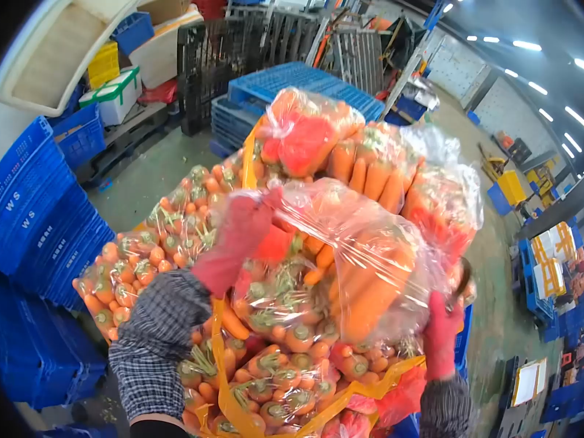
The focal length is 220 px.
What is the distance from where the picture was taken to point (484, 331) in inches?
57.73

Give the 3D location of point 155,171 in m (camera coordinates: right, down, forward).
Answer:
(-1.236, -0.433, 1.723)

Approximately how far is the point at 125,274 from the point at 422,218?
79.3 cm

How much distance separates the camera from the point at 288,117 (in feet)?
1.891

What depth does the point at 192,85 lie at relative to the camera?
5.285 ft

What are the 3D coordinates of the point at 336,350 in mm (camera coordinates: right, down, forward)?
(118, 357, 525)

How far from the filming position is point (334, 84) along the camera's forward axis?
183.9 centimetres

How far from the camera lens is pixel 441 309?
0.269 m

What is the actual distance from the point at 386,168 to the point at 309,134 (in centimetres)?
23.5

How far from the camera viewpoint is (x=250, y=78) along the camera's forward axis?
58.03 inches

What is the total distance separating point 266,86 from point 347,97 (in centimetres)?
70.8

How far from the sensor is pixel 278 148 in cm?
62.5

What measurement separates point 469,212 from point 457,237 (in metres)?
0.091

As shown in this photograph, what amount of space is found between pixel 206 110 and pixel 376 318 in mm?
2470

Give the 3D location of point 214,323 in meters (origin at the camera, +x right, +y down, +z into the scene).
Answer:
(-0.165, 0.218, 0.413)

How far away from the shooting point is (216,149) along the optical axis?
179.7cm

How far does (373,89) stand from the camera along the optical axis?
2.673 m
